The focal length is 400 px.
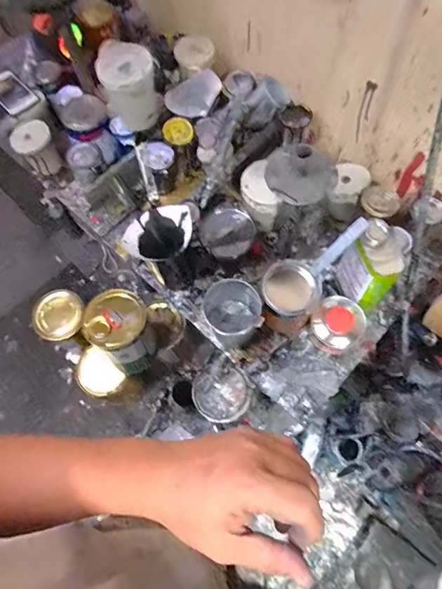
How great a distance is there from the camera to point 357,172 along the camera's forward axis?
32.89 inches

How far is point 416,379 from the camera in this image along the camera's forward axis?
3.184 ft

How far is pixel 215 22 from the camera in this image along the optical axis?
3.222 feet

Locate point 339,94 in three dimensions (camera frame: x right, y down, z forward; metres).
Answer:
(0.244, -0.414, 0.824)

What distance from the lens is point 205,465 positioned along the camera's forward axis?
27.7cm

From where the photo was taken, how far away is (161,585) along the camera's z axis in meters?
0.334

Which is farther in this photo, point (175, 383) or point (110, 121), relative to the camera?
point (175, 383)

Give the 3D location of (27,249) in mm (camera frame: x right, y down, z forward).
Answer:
(-790, -181, 1623)

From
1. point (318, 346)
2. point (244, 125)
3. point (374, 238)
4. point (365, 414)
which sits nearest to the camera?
point (374, 238)

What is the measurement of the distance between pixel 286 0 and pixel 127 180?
487 mm

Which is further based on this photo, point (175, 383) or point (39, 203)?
point (39, 203)

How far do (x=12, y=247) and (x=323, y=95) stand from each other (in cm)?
134.8

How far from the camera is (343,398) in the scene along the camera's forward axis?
1.084m

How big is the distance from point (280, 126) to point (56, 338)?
0.897m

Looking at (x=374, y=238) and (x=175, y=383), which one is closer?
(x=374, y=238)

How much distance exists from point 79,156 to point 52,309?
57.4 centimetres

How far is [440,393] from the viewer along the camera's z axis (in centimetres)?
93.7

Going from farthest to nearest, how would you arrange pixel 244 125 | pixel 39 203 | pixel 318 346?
pixel 39 203 > pixel 244 125 > pixel 318 346

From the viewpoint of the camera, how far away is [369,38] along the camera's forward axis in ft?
2.269

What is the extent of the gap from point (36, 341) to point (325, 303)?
118.7 cm

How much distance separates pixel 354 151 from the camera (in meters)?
0.893

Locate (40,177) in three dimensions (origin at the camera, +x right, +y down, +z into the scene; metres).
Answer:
(-0.482, -0.313, 1.062)

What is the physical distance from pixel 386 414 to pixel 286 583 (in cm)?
58.1
